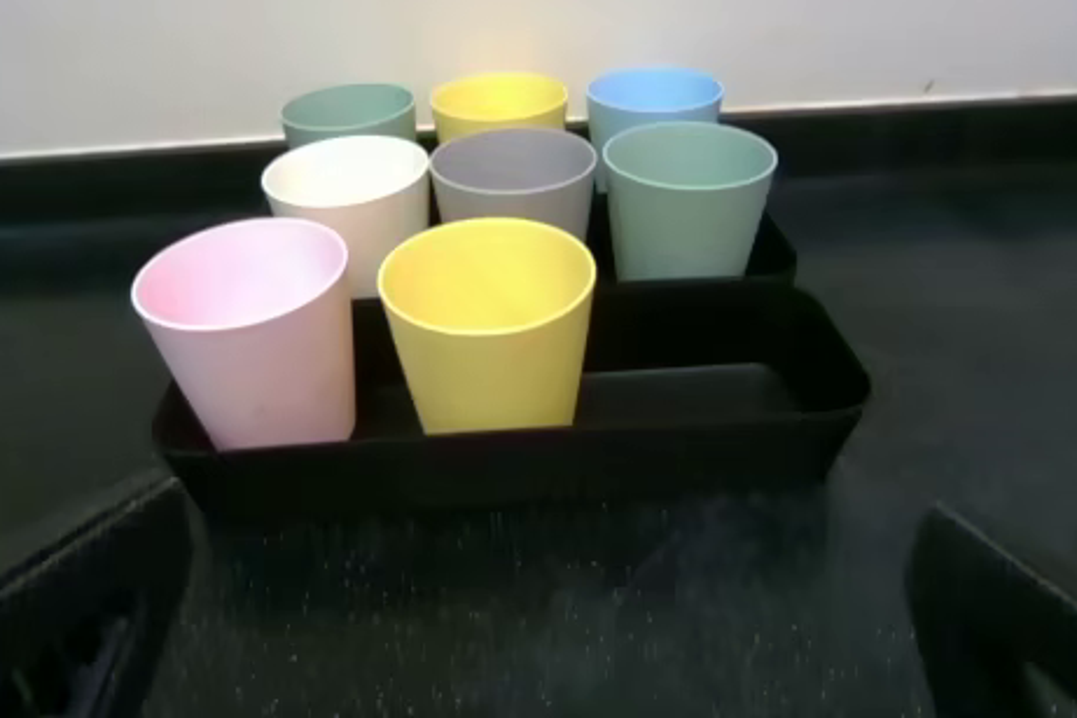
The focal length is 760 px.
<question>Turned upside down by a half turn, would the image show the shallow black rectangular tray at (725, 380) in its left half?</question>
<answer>yes</answer>
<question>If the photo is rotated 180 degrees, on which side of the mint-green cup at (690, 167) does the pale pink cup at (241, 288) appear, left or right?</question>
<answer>right</answer>
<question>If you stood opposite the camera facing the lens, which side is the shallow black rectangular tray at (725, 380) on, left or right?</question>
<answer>left</answer>
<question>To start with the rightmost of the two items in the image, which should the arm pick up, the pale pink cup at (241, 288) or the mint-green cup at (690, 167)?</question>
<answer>the mint-green cup</answer>
